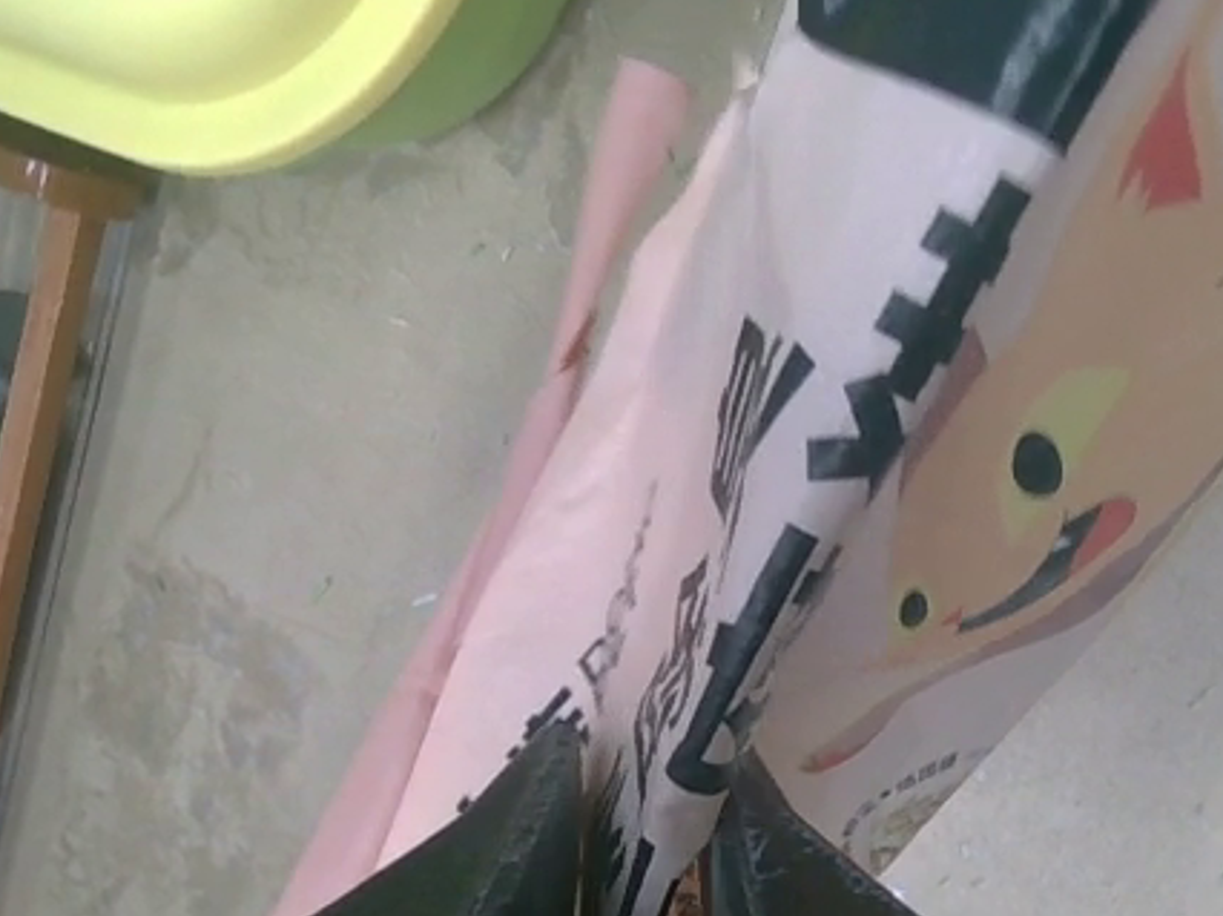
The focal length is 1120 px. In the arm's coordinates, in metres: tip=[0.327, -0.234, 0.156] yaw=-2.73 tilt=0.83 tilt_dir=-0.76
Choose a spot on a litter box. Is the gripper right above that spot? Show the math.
Litter box: at (185, 15)
Going straight down, the gripper lands at: (878, 617)
Error right in the image ≈ -0.099 m
Error up in the image ≈ 0.115 m
Image right, in the arm's axes = (cos(yaw), sin(yaw)) = (cos(-2.73), sin(-2.73)) = (-0.916, -0.400)
Image up, in the arm's axes = (-sin(yaw), cos(yaw)) = (0.400, -0.916)
Move = error right × image right + error up × image up = -0.099 × (-0.916, -0.400) + 0.115 × (0.400, -0.916) = (0.137, -0.066) m
Target = tip + move = (0.327, -0.234) + (0.137, -0.066) = (0.464, -0.300) m
Length of the move = √(0.137² + (-0.066)²) = 0.152 m
Lined up (within 0.02 m)? 0.152 ≥ 0.02, so no
